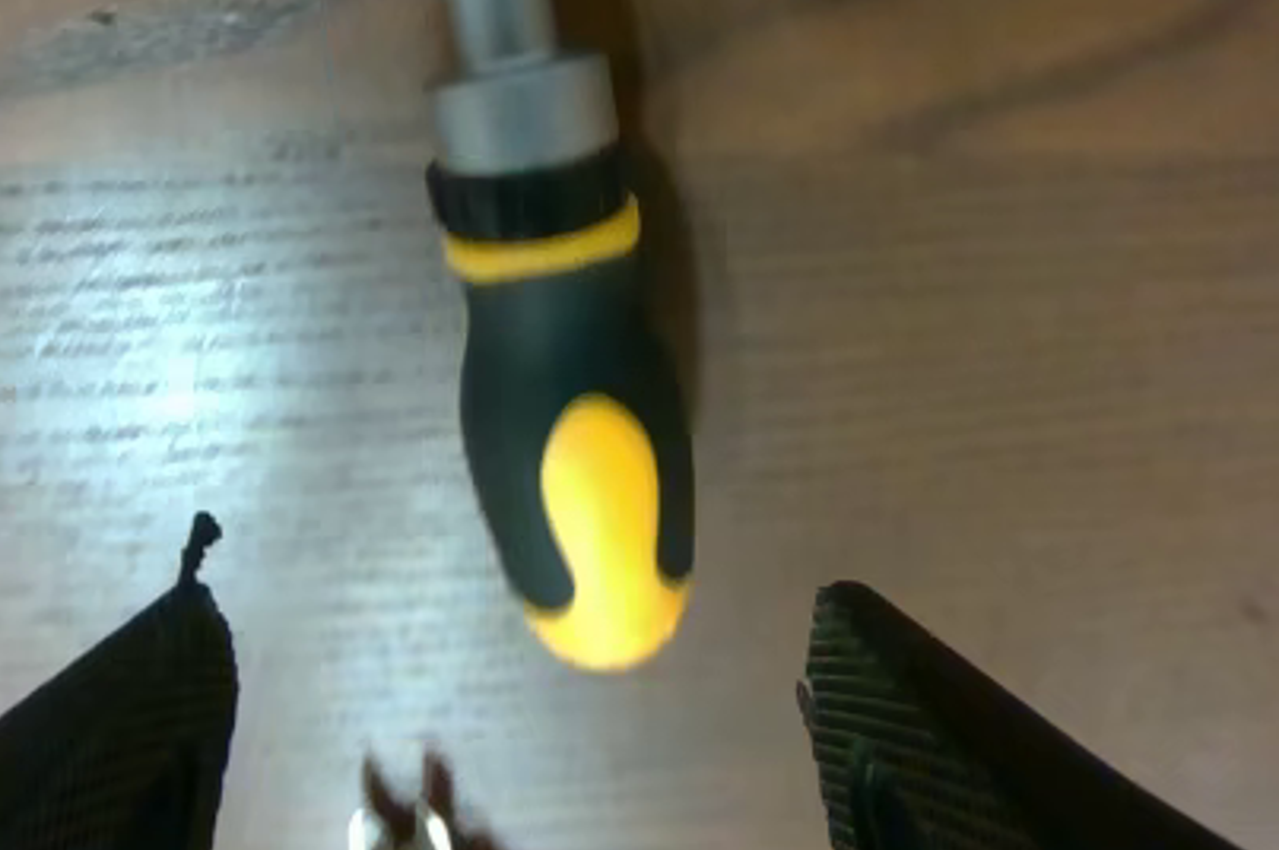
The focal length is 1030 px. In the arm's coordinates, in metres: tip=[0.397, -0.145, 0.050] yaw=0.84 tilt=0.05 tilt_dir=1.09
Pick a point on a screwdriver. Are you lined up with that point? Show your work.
Screwdriver: at (576, 439)
Going straight down, the gripper lands at: (501, 459)
Gap right in the image ≈ 0.009 m
Gap up in the image ≈ 0.005 m
Image right, in the arm's axes = (cos(yaw), sin(yaw)) = (cos(0.84), sin(0.84)) = (0.667, 0.745)
Image up, in the arm's axes = (-sin(yaw), cos(yaw)) = (-0.745, 0.667)
Move = gap right × image right + gap up × image up = 0.009 × (0.667, 0.745) + 0.005 × (-0.745, 0.667) = (0.002, 0.010) m
Goal = tip + move = (0.397, -0.145) + (0.002, 0.010) = (0.399, -0.135) m
Distance to move = √(0.002² + 0.010²) = 0.010 m
Lined up (within 0.02 m)? 0.010 < 0.02, so yes
